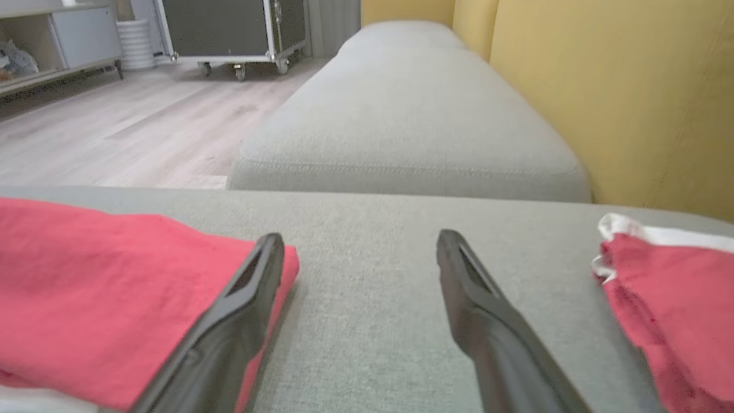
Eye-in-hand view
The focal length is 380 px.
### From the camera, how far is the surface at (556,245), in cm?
30.6 cm.

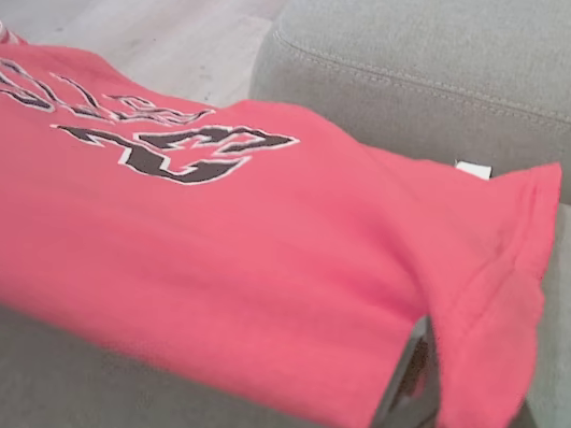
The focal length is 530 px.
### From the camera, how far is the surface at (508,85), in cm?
38.9 cm.

